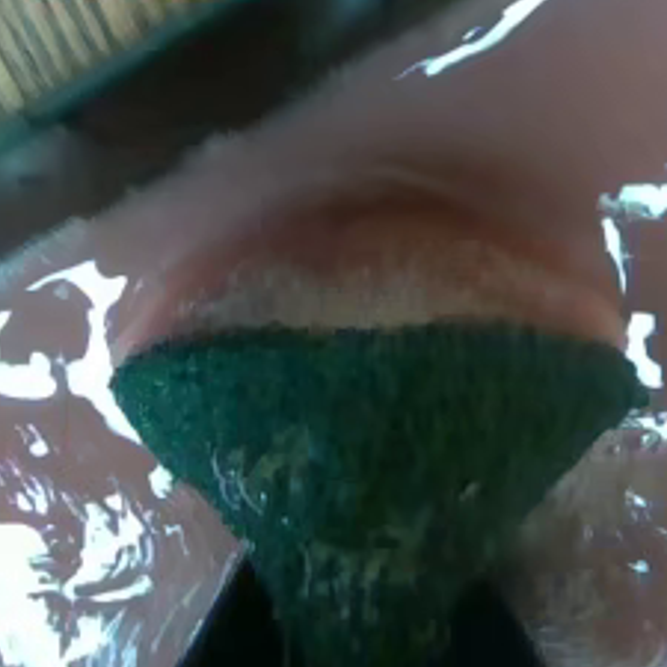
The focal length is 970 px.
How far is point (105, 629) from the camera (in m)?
0.103
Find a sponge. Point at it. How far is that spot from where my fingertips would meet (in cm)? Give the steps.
Where the fingertips would meet: pixel (351, 549), depth ≈ 9.5 cm
Sponge: pixel (372, 446), depth ≈ 7.6 cm
Forward = object depth - fingertip depth = 7.6 - 9.5 = -1.9 cm
Right of the fingertips ≈ 0.2 cm
Down from the fingertips ≈ -1.5 cm
Straight-line distance = sqrt(forward^2 + right^2 + down^2) = sqrt((-1.9)^2 + 0.2^2 + (-1.5)^2) = 2.4 cm
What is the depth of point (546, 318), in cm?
8.6
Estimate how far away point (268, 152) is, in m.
0.092
